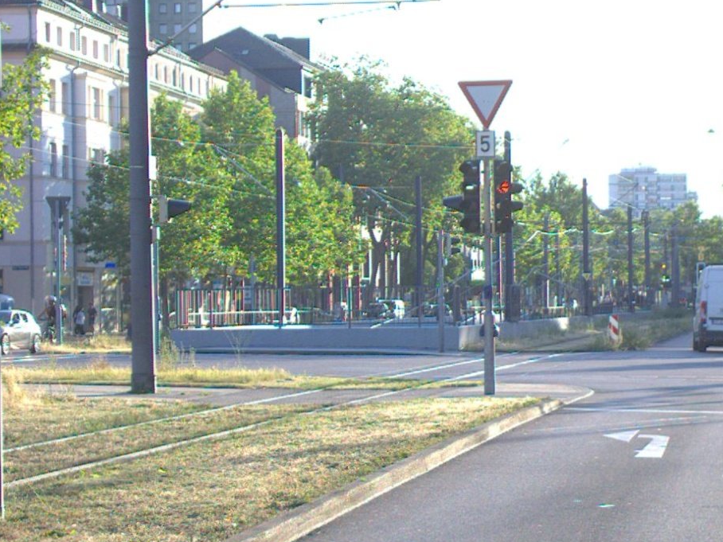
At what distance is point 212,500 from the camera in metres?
18.5

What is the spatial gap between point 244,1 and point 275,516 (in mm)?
24925

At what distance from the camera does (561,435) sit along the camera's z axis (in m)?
28.0

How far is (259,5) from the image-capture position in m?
41.1

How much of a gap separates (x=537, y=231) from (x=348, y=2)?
14.5 ft

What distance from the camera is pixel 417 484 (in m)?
20.6

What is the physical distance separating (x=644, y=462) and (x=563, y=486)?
3012 mm

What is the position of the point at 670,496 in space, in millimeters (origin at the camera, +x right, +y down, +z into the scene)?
(2281, 1649, 20054)

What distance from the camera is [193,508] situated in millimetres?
17841

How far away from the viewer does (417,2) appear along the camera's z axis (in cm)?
4072

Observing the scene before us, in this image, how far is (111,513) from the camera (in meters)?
17.5

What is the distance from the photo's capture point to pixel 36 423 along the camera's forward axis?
31562 mm

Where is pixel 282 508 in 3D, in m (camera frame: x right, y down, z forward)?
(-0.51, 1.52, 17.55)

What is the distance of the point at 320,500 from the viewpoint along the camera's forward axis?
18.2 meters

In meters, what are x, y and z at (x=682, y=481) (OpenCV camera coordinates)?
(2.58, 1.68, 21.85)
